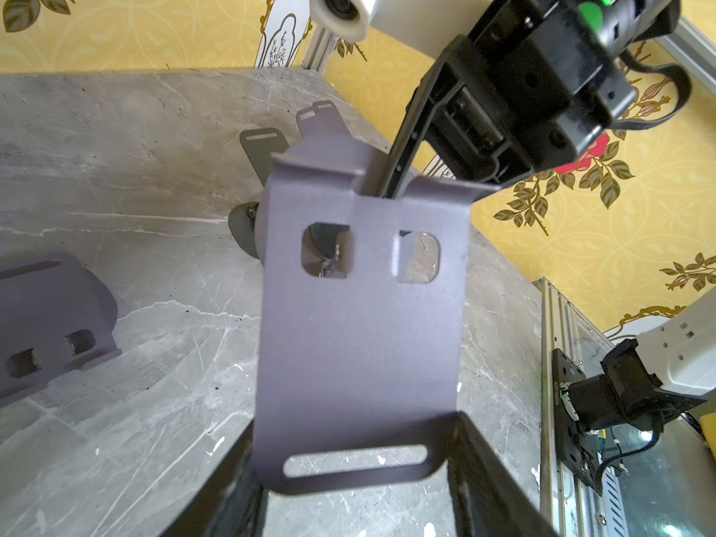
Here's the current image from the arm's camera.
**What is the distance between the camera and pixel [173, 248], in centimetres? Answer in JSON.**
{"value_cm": 28.0}

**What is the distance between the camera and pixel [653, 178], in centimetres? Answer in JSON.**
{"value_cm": 56.2}

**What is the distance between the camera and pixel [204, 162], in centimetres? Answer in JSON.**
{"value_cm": 35.9}

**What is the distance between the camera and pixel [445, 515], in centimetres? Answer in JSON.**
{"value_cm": 28.6}

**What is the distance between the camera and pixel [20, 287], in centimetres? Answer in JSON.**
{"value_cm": 18.6}

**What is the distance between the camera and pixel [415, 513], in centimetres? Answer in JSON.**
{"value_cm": 27.1}

